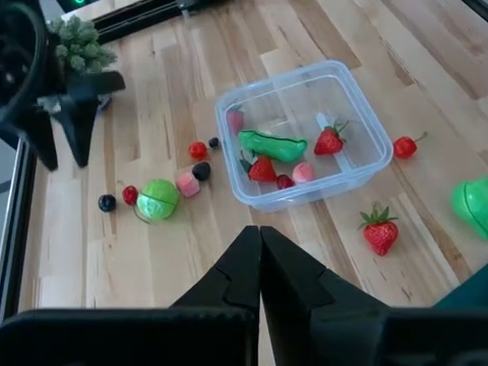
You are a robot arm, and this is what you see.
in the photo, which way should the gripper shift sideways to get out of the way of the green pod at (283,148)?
left
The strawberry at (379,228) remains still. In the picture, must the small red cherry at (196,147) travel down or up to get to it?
down
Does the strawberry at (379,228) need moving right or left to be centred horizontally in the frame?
left
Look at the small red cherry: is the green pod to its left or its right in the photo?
right
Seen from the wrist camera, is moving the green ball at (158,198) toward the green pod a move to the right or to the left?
right
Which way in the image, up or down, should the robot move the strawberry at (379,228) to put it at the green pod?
up
